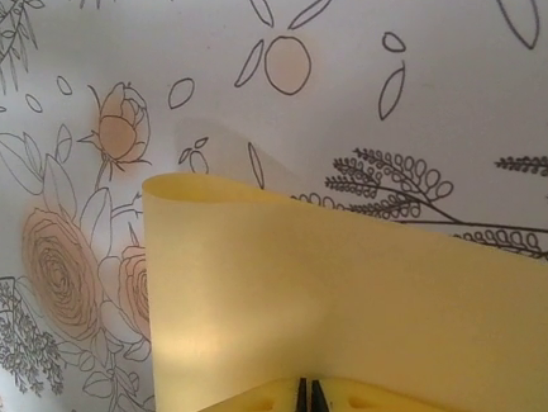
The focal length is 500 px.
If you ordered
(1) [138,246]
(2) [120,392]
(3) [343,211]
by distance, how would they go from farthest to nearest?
(2) [120,392]
(1) [138,246]
(3) [343,211]

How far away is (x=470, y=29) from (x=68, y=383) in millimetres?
151

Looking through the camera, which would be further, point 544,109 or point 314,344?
point 314,344

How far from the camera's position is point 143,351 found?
126 mm

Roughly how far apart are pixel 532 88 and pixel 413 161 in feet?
0.061

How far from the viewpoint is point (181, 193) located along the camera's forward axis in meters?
0.094

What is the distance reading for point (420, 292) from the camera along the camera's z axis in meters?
0.073

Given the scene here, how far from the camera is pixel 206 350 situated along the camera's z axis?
0.102 meters

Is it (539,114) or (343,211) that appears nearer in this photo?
(539,114)

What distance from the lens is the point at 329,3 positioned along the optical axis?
7.3 centimetres

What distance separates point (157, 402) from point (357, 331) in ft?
0.216

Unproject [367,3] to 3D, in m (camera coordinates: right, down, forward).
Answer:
(0.013, -0.029, 0.069)

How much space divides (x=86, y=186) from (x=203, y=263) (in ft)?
0.153

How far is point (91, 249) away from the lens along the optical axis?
0.129 meters

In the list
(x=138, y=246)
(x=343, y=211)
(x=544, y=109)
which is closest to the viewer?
(x=544, y=109)

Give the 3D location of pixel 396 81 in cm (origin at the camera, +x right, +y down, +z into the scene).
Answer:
(1.7, -1.8, 6.9)

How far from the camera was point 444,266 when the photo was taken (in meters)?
0.070

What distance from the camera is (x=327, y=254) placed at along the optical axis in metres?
0.080

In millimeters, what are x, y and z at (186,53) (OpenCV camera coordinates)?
(-16, -28, 93)

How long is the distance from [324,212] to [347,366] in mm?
28

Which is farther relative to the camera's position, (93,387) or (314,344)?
(93,387)

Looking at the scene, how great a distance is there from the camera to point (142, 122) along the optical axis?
4.15 inches

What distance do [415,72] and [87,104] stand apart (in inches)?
3.10
